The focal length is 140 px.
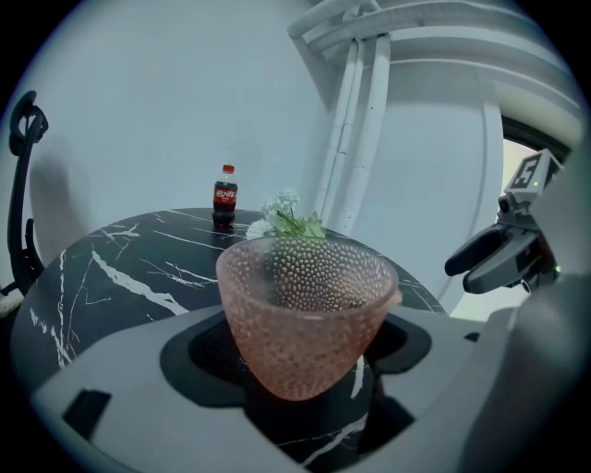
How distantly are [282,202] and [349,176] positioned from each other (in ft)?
1.70

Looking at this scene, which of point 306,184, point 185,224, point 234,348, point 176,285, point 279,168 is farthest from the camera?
point 306,184

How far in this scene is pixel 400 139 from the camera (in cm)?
53.7

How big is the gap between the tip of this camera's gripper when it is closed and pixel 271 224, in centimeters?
17.2

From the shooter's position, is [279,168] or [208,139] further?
[279,168]

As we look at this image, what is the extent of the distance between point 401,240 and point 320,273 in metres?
0.70

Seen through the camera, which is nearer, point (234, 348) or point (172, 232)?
point (234, 348)

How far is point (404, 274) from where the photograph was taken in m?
0.31

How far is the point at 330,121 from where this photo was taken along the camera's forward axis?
2.872ft

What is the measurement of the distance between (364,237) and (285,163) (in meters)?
0.67

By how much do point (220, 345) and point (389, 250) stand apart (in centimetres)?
78.4

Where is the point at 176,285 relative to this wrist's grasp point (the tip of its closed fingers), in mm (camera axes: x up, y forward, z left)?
(-9, 22, 155)

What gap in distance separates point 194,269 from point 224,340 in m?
0.14

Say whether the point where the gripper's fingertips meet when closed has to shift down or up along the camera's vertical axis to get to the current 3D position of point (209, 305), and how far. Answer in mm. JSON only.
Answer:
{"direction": "down", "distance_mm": 23}

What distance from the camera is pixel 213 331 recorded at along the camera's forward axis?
61mm

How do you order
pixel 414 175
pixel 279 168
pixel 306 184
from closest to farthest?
pixel 414 175
pixel 279 168
pixel 306 184

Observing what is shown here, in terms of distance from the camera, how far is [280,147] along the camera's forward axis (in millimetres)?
784

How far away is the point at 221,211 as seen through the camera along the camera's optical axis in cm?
32.9

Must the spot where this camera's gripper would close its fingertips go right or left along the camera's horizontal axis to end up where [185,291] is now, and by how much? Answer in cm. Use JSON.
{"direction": "left", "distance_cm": 13.9}

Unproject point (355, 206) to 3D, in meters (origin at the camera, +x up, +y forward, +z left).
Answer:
(0.131, 0.605, -0.270)

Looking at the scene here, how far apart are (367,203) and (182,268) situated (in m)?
0.81

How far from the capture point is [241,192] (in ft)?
2.45

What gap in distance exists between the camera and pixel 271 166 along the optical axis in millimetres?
799

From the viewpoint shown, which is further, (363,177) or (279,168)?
(279,168)

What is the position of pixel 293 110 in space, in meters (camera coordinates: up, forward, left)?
(0.814, 0.727, 0.027)

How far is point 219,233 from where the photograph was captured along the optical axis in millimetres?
306

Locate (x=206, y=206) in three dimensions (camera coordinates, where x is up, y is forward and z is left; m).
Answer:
(0.150, 0.648, 0.479)
